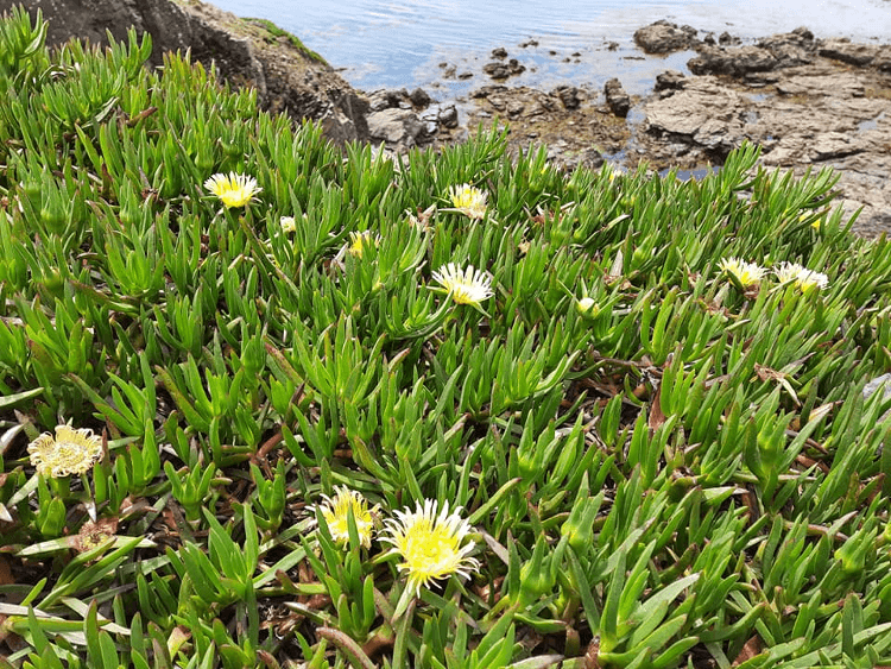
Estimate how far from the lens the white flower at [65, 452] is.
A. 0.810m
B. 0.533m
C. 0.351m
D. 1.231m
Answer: A.
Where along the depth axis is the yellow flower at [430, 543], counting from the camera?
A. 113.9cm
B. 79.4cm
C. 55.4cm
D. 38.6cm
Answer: B.
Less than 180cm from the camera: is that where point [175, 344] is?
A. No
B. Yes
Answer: B.
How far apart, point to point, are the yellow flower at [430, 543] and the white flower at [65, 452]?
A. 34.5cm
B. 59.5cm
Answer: A.
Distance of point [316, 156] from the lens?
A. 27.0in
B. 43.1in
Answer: B.
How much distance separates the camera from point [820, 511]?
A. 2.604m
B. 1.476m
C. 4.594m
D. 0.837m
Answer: D.
